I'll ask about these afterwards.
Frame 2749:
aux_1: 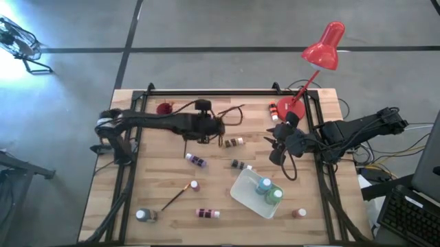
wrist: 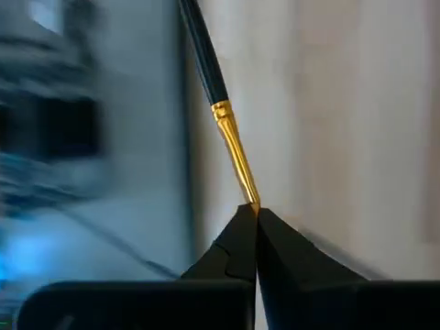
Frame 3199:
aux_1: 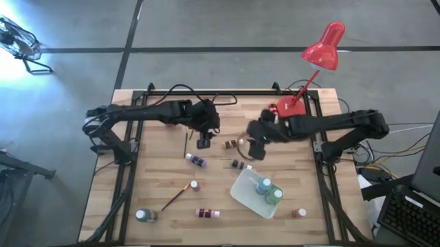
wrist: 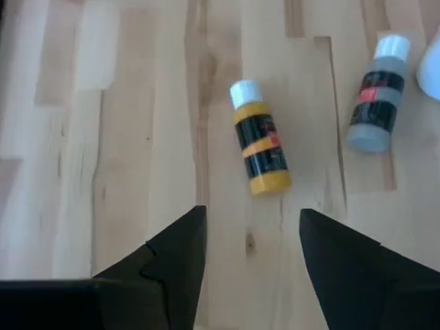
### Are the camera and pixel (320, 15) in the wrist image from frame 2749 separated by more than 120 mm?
yes

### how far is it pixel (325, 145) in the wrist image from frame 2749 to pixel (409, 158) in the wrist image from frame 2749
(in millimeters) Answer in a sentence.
The distance is about 61 mm.

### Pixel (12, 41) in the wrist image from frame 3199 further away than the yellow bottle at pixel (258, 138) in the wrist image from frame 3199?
yes

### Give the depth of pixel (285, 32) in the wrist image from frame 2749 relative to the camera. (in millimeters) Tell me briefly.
253 mm.

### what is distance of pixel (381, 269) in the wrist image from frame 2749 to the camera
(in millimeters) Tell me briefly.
Roughly 216 mm.

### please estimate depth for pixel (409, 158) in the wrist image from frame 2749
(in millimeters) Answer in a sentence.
The depth is 194 mm.

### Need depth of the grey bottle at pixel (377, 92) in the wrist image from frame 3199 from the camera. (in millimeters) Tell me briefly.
Roughly 238 mm from the viewpoint.

